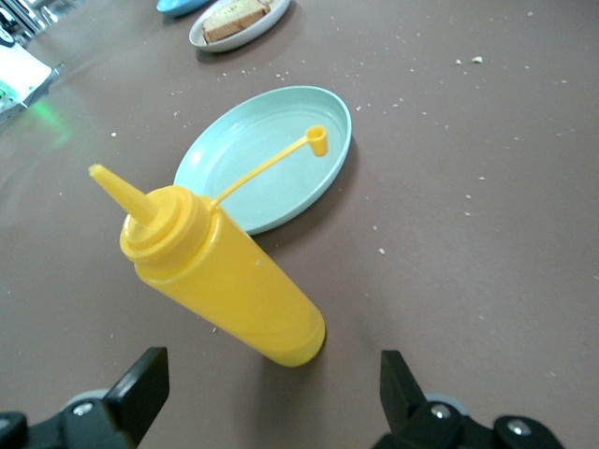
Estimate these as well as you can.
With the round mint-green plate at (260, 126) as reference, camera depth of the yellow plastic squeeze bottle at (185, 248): closer.
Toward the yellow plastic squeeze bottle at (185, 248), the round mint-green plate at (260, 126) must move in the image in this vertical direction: down.
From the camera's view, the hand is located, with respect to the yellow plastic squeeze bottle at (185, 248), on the right.
